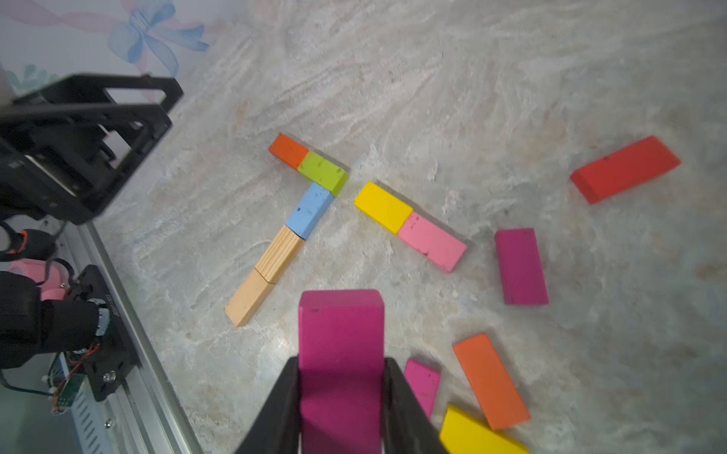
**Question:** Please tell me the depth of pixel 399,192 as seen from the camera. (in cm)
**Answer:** 29.2

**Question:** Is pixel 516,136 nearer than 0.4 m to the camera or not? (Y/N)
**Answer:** Y

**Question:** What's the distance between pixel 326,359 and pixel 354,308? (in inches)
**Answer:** 0.7

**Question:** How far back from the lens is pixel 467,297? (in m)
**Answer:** 0.236

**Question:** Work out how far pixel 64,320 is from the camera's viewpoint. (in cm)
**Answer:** 32.6

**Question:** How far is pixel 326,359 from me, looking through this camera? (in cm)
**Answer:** 8.0

